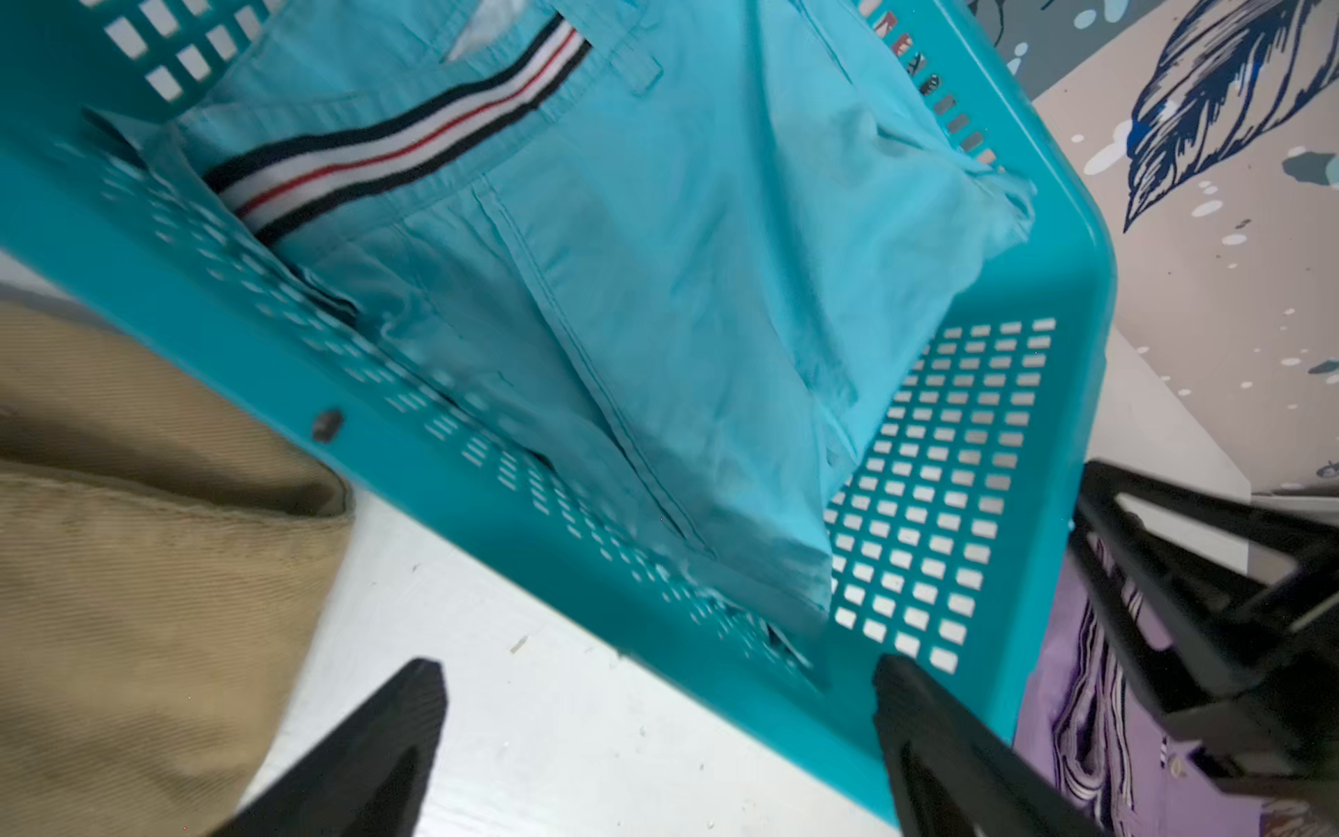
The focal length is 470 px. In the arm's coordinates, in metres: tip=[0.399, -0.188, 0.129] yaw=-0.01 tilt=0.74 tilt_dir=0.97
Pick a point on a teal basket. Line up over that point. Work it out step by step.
Teal basket: pixel (950, 513)
Spot straight below the gripper: (638, 653)
Error right in the picture ≈ 0.150 m
Error up in the picture ≈ 0.022 m
Picture right, in the arm's axes = (cos(yaw), sin(yaw)) = (cos(-0.01), sin(-0.01)) = (1.000, -0.010)
Picture up, in the arm's axes = (-sin(yaw), cos(yaw)) = (0.010, 1.000)
Move = error right * picture right + error up * picture up = 0.150 * (1.000, -0.010) + 0.022 * (0.010, 1.000) = (0.150, 0.020) m
New position = tip + move = (0.399, -0.188) + (0.150, 0.020) = (0.549, -0.168) m
Distance to move = sqrt(0.150^2 + 0.020^2) = 0.151 m
Lined up before moving (within 0.02 m)? 0.151 >= 0.02, so no
